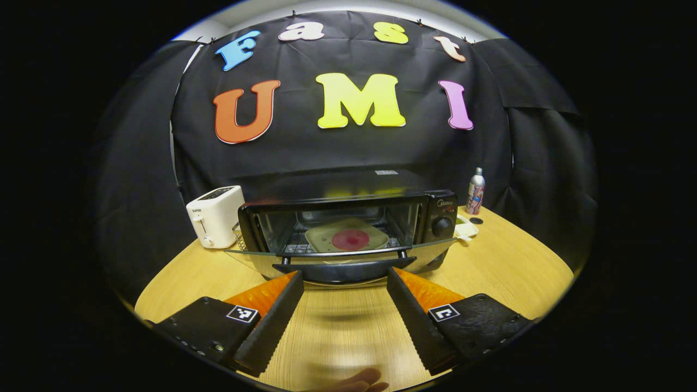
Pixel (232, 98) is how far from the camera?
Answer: Approx. 481 mm
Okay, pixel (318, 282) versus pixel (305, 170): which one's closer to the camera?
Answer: Pixel (318, 282)
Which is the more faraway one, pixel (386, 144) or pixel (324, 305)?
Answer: Pixel (386, 144)
